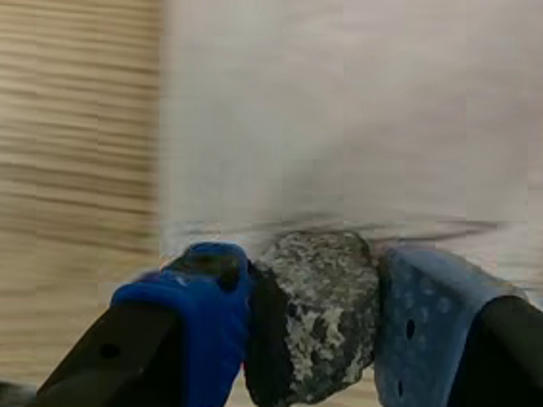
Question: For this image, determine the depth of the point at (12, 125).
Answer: 130mm

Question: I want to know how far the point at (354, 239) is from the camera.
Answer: 132mm

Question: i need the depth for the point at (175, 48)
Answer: 121mm

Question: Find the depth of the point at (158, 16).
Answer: 119mm

